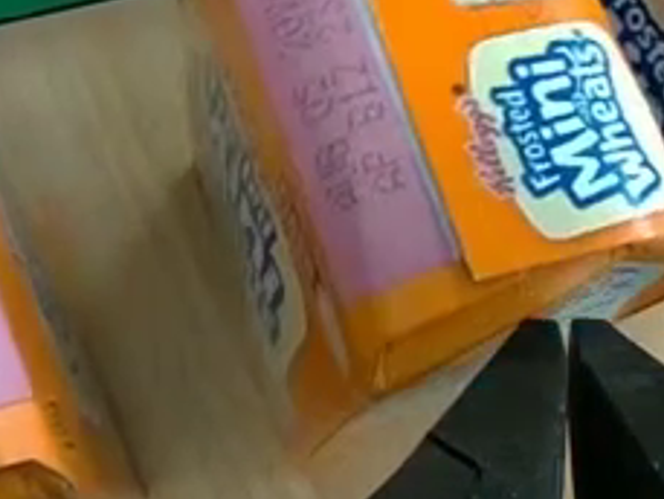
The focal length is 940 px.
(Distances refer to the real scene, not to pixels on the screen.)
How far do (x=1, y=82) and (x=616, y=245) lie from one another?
16.7 centimetres

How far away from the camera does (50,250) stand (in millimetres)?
212

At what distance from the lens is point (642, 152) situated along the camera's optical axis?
0.312 feet

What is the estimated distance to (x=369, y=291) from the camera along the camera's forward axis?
9.2cm

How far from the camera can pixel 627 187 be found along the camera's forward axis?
3.68 inches

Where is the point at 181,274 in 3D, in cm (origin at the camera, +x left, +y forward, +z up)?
(3.1, 21.4, -0.5)

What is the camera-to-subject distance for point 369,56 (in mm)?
96

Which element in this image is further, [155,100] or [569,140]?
[155,100]

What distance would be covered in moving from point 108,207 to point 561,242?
0.470 feet

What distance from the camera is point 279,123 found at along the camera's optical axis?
9.8 centimetres

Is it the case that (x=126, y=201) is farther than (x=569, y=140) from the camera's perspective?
Yes

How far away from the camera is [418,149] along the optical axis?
0.09 m

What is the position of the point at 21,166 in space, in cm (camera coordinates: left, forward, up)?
(6.5, 21.6, 1.8)

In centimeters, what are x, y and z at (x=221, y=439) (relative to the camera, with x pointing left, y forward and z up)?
(2.2, 20.5, -3.9)

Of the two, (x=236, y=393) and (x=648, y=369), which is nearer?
(x=648, y=369)

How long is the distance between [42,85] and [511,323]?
0.15 m

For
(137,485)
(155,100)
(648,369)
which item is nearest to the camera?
(648,369)

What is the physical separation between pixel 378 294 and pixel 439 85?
22mm

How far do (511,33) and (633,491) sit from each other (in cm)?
4.9

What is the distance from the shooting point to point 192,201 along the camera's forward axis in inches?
8.59

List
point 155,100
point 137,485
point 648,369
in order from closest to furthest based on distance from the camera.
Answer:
1. point 648,369
2. point 137,485
3. point 155,100

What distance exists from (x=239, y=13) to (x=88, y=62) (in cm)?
13.2

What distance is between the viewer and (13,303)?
9.6 cm
